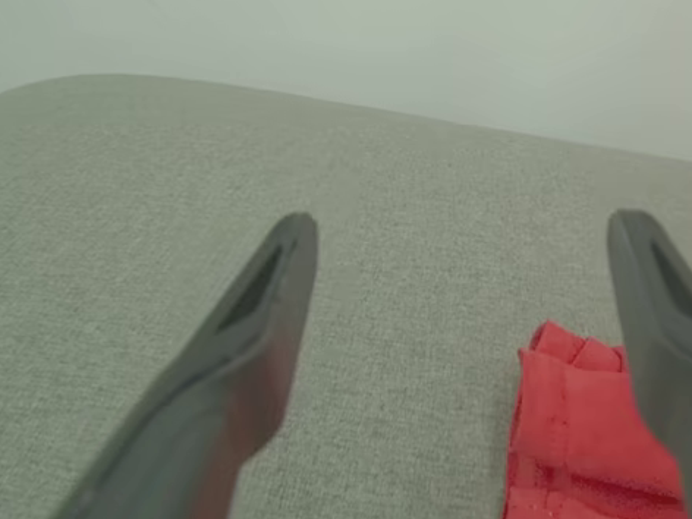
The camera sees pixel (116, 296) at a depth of 30.7 centimetres.
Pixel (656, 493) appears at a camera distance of 21.6 centimetres.
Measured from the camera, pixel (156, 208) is 36.2 centimetres away.
